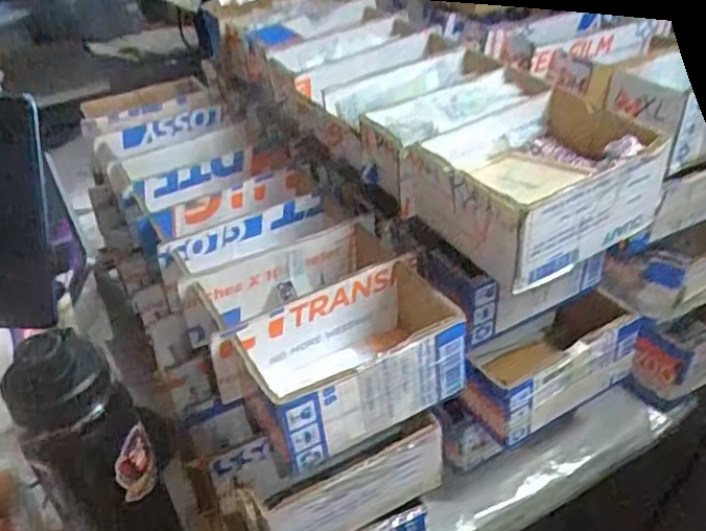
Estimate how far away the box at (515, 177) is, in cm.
56.5
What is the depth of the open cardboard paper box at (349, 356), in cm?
50.6
